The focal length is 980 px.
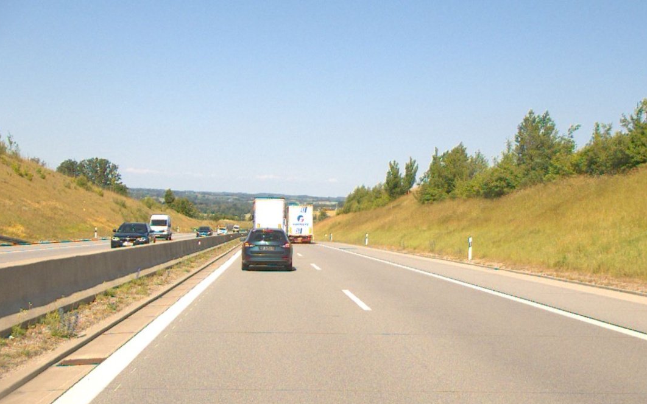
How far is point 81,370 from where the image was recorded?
10474mm

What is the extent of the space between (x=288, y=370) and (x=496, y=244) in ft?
137

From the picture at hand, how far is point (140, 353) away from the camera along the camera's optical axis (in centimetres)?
1174

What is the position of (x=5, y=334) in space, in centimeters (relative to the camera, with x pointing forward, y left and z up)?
(1207, 395, -156)

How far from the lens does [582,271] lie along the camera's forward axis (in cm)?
3386

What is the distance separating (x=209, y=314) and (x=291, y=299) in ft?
13.5

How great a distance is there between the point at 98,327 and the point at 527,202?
169 feet

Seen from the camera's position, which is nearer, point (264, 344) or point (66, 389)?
point (66, 389)

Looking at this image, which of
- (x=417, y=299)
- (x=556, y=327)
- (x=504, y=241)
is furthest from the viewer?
(x=504, y=241)

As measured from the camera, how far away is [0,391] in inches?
352

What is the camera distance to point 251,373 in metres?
10.2

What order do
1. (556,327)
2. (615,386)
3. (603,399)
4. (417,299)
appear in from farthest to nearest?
(417,299) > (556,327) > (615,386) > (603,399)

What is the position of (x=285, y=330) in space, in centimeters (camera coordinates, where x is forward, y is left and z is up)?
(1468, 57, -183)

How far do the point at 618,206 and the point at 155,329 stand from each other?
32.4 metres

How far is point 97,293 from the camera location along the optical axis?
18.7 meters

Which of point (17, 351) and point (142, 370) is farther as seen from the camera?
point (17, 351)

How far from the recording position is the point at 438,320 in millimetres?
16466

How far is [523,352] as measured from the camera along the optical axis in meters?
12.3

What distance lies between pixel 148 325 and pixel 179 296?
22.2 feet

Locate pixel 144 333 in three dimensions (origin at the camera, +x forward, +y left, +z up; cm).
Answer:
(1382, 254, -178)

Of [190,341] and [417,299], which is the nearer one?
[190,341]

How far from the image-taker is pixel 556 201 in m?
55.8

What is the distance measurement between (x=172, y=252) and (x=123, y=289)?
1376 centimetres
